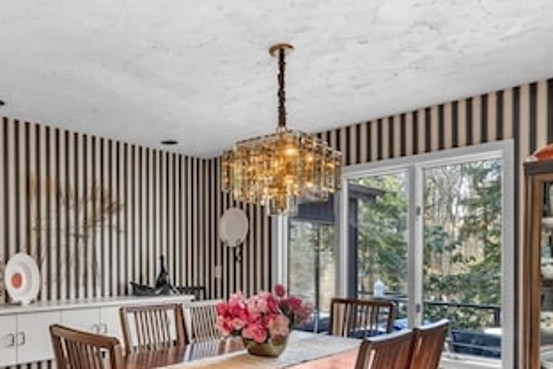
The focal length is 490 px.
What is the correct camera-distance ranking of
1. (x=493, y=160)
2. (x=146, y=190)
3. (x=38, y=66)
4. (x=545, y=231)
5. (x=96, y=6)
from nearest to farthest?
1. (x=96, y=6)
2. (x=38, y=66)
3. (x=545, y=231)
4. (x=493, y=160)
5. (x=146, y=190)

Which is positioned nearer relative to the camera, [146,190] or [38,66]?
[38,66]

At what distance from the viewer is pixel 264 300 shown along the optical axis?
8.43 ft

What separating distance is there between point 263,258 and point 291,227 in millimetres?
416

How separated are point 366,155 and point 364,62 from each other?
1366 millimetres

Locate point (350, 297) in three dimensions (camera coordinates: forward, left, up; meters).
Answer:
(4.41, -0.61, -1.01)

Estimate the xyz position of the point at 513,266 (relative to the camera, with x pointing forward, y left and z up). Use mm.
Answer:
(3655, -1535, -590)

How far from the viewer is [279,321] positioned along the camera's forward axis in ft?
8.49

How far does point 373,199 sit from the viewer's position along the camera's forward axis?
445 centimetres

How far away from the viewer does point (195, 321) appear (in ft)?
11.0

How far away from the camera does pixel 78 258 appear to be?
13.6 feet

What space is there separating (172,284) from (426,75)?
3.05 metres

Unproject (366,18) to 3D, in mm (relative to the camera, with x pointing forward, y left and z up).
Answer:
(2601, -383, 762)

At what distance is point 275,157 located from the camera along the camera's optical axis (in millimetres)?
2645

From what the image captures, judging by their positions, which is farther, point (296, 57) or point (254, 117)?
point (254, 117)

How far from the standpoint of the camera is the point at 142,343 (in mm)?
2981

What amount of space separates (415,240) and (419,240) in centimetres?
2

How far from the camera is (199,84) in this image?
3267 millimetres

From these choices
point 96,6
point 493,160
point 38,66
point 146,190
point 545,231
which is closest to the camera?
point 96,6

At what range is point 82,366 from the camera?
168 cm

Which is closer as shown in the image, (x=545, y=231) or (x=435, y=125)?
(x=545, y=231)

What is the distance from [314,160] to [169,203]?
9.06 ft

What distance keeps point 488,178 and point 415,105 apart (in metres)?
0.73
